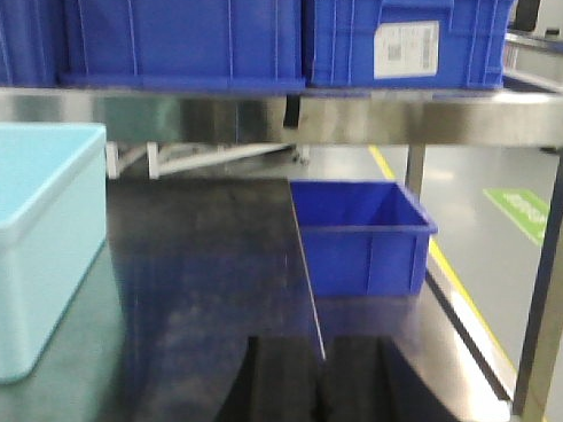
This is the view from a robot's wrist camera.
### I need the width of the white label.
9.2 cm

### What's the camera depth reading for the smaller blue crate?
117.2 cm

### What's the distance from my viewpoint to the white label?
82.6 cm

